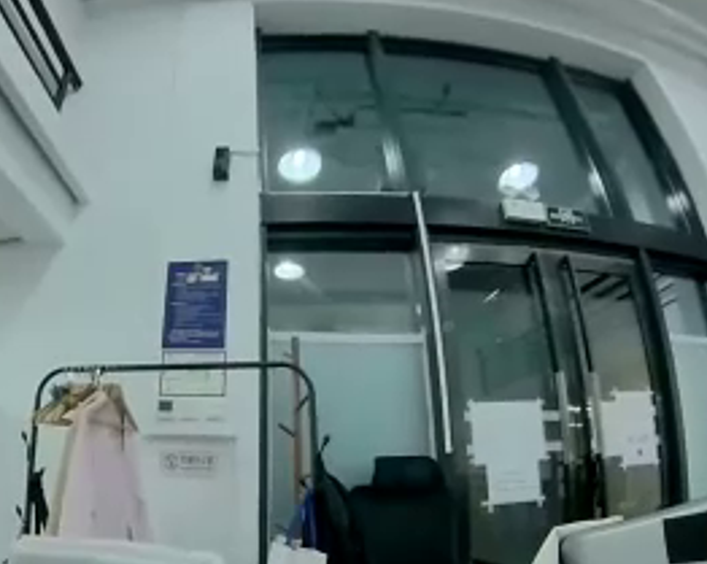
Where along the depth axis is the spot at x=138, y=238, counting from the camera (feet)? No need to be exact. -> 6
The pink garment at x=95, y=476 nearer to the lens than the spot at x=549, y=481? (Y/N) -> Y
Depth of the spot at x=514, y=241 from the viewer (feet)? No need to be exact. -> 9
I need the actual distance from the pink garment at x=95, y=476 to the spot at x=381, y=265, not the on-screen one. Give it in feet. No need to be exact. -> 7
